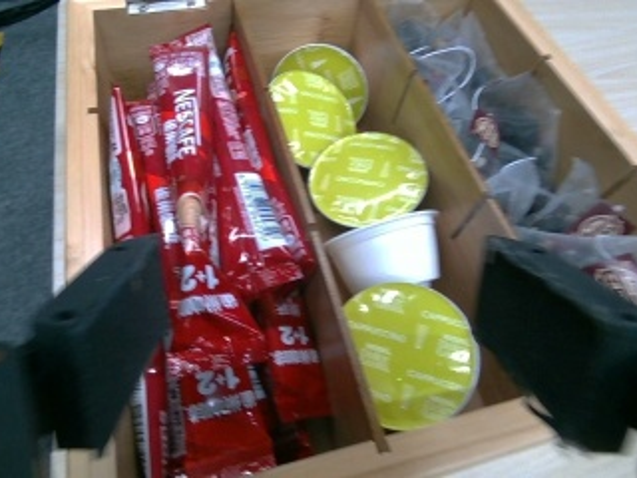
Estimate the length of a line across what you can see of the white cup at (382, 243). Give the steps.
Real size ≈ 2.5 cm
Opposite edges: (380, 221), (386, 282)
Size in the image = √((386 - 380)² + (282 - 221)²) = 61 px
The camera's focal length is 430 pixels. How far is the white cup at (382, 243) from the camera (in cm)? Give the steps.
Depth = focal length · real size / size in the image = 430 · 2.5 / 61 = 17.6 cm
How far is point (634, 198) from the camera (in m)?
0.175
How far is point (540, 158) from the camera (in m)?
0.201
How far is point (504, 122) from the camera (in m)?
0.206
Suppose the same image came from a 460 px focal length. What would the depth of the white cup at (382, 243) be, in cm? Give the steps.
Depth = focal length · real size / size in the image = 460 · 2.5 / 61 = 18.9 cm
